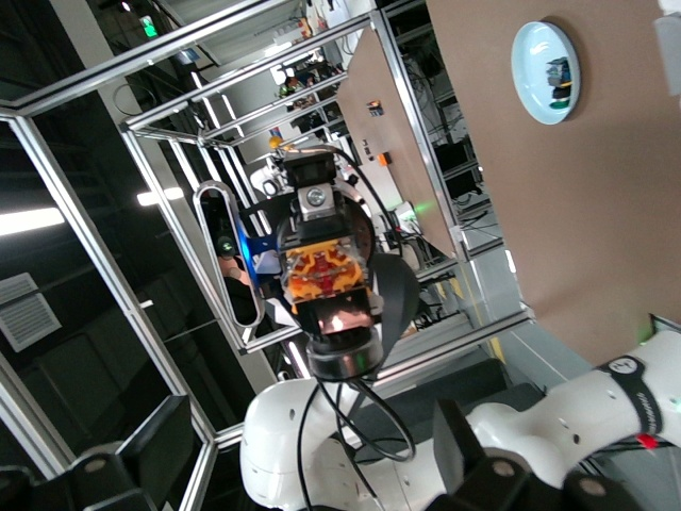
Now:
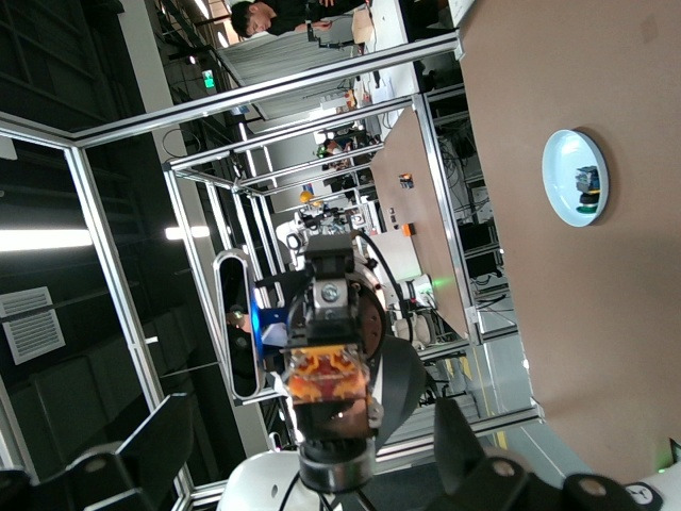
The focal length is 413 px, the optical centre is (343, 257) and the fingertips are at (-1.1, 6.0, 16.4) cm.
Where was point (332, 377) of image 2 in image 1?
[329, 273]
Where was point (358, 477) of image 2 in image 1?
[367, 363]
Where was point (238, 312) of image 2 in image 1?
[227, 244]
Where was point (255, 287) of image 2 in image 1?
[240, 218]
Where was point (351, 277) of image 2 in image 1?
[335, 188]
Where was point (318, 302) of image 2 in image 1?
[305, 207]
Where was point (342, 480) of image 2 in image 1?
[352, 367]
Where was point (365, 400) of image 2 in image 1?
[365, 291]
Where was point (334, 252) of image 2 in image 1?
[314, 158]
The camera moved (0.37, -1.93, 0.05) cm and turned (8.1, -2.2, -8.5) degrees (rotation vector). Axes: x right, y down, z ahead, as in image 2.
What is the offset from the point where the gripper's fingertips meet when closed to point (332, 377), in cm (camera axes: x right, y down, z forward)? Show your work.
Match in image 1: (329, 273)
Lens distortion: small
With the camera's turn undone = (329, 273) rotated by (-8.1, 2.2, 8.5) degrees = (338, 331)
Shift in y = 331 − 377 = -46 px
Pixels from centre = 331 − 257 = 74 px
Depth = (focal length × move down − pixels from centre × move ahead) ÷ shift = (413 × (-1.93) − 74 × 0.05) ÷ (-46) = (-797.09 − 3.7) ÷ (-46) = -800.79 ÷ (-46) = 17.4 cm
Right of the camera = (x − centre x) × depth ÷ focal length = (332 − 343) × 17.4 ÷ 413 = -0.5 cm
Down from the camera = (y − centre y) × depth ÷ focal length = (377 − 257) × 17.4 ÷ 413 = 5.1 cm
Offset = (right, down, depth) − fingertips = (-0.5, 5.1, 17.4) − (-1.1, 6.0, 16.4) = (0.6, -0.9, 1.0) cm
Would closing now pinch that exact spot? maybe
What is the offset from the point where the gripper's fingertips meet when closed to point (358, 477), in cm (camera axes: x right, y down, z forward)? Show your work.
Match in image 1: (367, 363)
Lens distortion: small
With the camera's turn undone = (367, 363) rotated by (-8.1, 2.2, 8.5) degrees = (363, 432)
Shift in y = 432 − 477 = -45 px
Pixels from centre = 432 − 257 = 175 px
Depth = (focal length × move down − pixels from centre × move ahead) ÷ shift = (413 × (-1.93) − 175 × 0.05) ÷ (-45) = (-797.09 − 8.75) ÷ (-45) = -805.84 ÷ (-45) = 17.9 cm
Right of the camera = (x − centre x) × depth ÷ focal length = (358 − 343) × 17.9 ÷ 413 = 0.7 cm
Down from the camera = (y − centre y) × depth ÷ focal length = (477 − 257) × 17.9 ÷ 413 = 9.5 cm
Offset = (right, down, depth) − fingertips = (0.7, 9.5, 17.9) − (-1.1, 6.0, 16.4) = (1.8, 3.5, 1.5) cm
Would closing now pinch that exact spot? no
